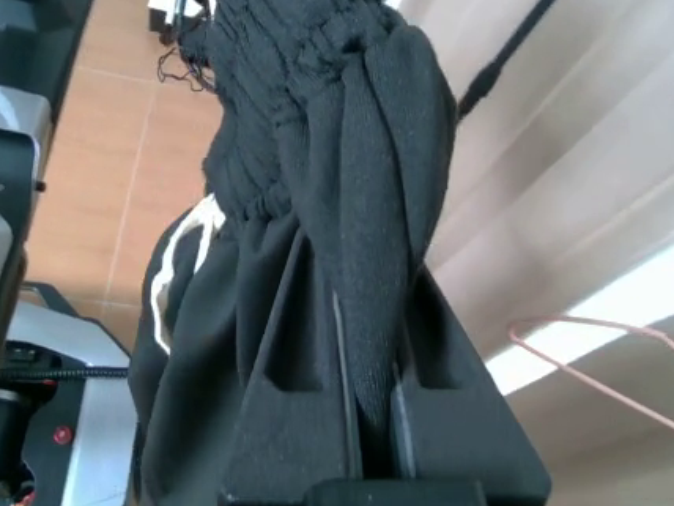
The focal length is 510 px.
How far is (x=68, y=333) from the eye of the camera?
0.922 meters

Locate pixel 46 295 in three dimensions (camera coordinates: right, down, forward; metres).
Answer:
(-0.571, 0.083, 0.962)

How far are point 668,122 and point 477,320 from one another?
1.748 feet

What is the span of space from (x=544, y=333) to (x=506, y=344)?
10.6 centimetres

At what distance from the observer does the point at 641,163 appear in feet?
2.635

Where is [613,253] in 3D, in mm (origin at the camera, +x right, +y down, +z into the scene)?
(439, 0, 824)

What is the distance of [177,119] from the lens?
156.5cm

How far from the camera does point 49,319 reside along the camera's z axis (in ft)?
3.021

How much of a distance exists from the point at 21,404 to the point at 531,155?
108.2cm

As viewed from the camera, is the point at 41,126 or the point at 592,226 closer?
the point at 41,126

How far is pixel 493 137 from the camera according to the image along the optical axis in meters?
1.187

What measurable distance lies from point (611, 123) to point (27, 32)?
861 millimetres

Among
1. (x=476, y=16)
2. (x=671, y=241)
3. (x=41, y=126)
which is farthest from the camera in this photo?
(x=476, y=16)

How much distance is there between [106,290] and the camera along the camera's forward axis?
1.235 m

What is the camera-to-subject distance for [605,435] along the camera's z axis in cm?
77.6

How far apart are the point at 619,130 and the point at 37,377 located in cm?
109.7

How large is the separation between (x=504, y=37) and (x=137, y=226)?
3.460 feet

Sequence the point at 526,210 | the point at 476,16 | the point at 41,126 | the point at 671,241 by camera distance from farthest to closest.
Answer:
1. the point at 476,16
2. the point at 526,210
3. the point at 671,241
4. the point at 41,126

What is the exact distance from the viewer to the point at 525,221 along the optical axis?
1034mm

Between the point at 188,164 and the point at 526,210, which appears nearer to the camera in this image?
the point at 526,210

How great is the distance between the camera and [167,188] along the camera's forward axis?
1442mm

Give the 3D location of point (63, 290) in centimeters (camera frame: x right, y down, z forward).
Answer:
(-66.4, 9.2, 119.3)
